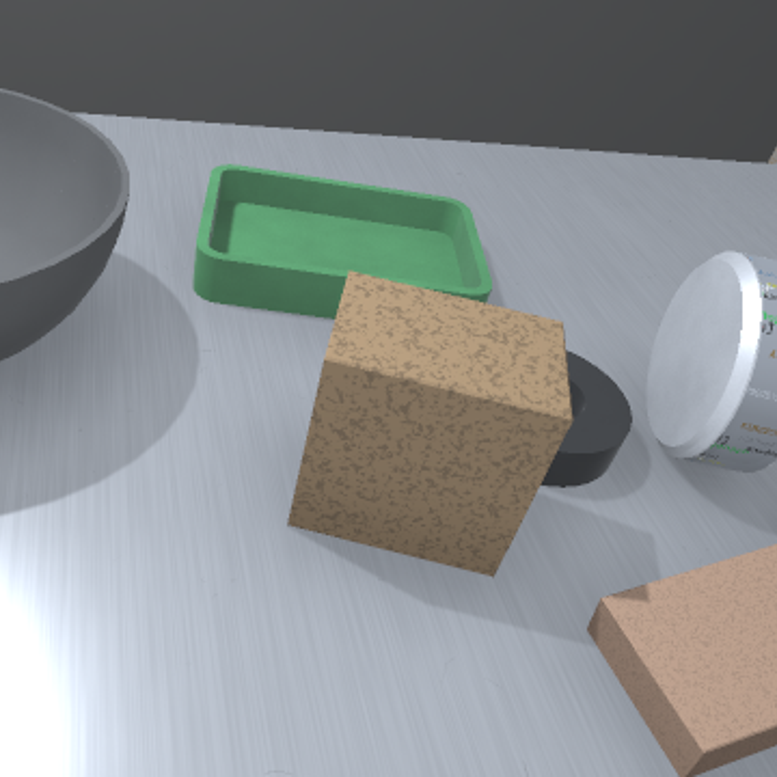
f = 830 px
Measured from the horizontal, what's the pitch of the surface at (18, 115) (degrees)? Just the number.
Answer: 81
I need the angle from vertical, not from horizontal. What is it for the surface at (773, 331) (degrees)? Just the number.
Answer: 51
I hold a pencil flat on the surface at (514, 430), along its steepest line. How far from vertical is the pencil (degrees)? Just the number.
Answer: 0
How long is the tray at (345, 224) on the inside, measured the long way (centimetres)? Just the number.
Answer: 13
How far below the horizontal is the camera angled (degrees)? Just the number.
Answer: 39
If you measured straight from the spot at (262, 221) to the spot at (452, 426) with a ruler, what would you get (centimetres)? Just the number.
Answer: 22
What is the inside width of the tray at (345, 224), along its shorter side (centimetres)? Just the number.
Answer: 8
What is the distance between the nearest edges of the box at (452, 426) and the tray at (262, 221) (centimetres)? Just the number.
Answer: 8
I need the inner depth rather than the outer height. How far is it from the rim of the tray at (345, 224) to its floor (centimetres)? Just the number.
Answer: 2
